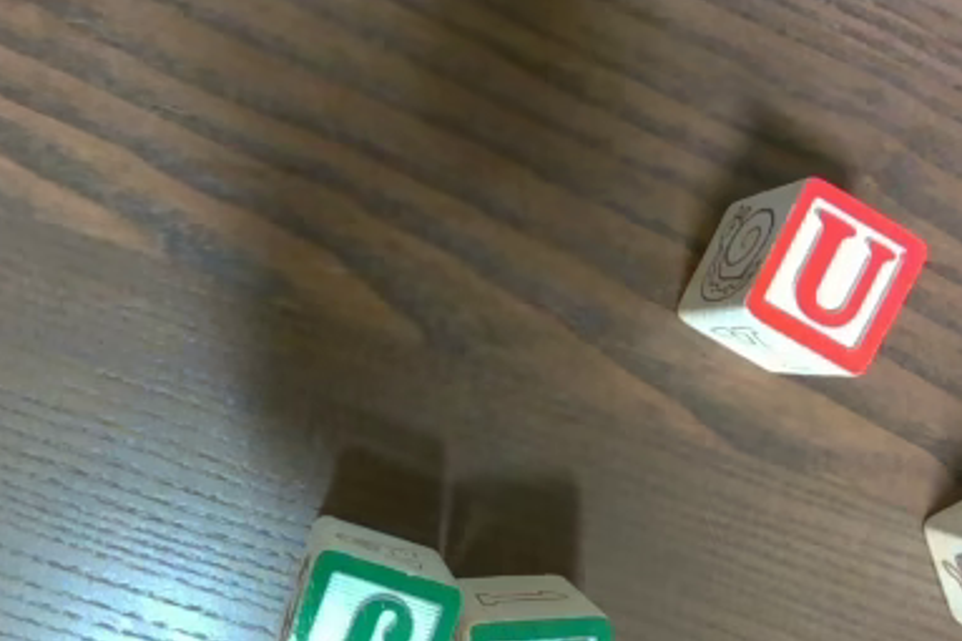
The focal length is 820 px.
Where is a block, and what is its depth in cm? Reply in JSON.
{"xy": [812, 267], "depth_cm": 16.0}
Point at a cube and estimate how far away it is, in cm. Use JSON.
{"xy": [370, 622], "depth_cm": 15.7}
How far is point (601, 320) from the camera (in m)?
0.187
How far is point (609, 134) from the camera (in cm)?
18.3
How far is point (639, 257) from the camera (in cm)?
18.7
